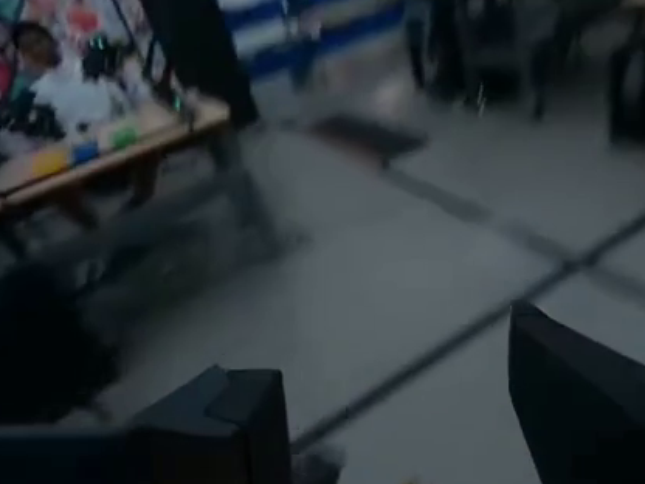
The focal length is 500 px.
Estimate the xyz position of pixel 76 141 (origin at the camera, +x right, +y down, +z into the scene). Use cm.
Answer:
(-118.9, -48.8, 257.6)

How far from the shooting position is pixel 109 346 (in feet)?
8.384

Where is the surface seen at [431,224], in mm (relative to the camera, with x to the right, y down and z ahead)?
(610, -99, 2741)

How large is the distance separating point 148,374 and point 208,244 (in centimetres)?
101.0

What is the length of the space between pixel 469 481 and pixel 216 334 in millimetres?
1393

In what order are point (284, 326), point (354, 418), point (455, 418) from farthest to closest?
point (284, 326), point (354, 418), point (455, 418)

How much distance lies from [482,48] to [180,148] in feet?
8.769

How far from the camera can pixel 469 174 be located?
314.2cm

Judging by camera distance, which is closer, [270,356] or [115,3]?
[270,356]

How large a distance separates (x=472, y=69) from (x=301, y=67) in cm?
243.2

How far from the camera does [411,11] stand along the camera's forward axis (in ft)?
14.235

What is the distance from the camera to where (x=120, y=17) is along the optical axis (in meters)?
3.929

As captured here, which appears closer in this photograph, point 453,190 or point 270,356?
point 270,356

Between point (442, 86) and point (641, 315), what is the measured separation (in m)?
3.223

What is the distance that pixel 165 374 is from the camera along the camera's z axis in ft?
7.400

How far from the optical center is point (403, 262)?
249.9 centimetres

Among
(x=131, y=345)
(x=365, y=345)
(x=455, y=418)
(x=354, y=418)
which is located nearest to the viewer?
(x=455, y=418)

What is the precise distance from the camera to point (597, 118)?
10.720 ft

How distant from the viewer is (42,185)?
2191mm

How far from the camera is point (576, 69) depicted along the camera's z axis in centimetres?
419.5

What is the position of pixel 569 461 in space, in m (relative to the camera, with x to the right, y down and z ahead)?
(0.039, 0.034, 0.075)

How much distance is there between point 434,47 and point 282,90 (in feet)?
7.173
